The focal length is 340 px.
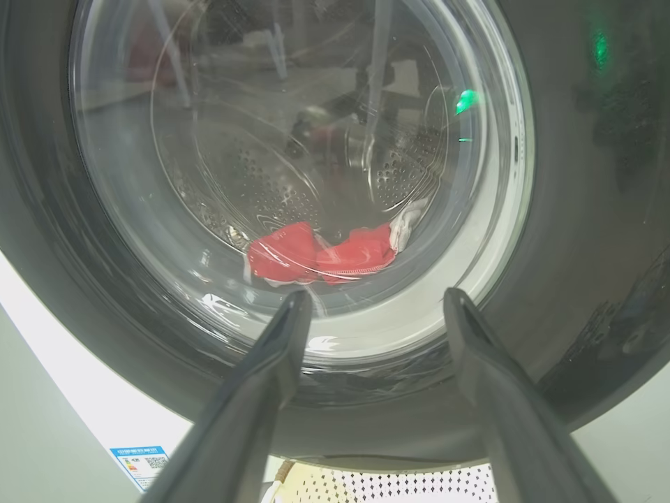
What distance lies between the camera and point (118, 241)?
317 mm

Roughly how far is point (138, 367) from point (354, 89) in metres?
0.322

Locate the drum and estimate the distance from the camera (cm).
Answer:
[258,188], 36.6 cm

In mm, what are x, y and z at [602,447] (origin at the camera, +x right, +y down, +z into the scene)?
(421, 310, 466)

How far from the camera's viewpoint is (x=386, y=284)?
36.3 centimetres

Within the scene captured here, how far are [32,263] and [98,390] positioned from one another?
18.7 cm

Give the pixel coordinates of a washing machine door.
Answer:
(628,209)

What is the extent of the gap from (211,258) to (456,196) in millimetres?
255

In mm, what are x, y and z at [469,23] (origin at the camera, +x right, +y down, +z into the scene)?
(98, -168, 243)

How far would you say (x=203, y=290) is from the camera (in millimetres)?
357

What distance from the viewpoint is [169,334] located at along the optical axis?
336mm

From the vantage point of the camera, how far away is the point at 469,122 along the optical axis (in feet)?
0.908

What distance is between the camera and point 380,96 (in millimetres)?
305

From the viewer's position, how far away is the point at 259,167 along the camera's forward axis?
356mm

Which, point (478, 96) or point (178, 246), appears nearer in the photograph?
point (478, 96)

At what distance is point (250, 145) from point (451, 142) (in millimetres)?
192

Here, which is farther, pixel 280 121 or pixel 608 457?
pixel 608 457

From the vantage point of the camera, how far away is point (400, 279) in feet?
1.178

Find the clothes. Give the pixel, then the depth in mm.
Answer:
[317, 255], 387 mm
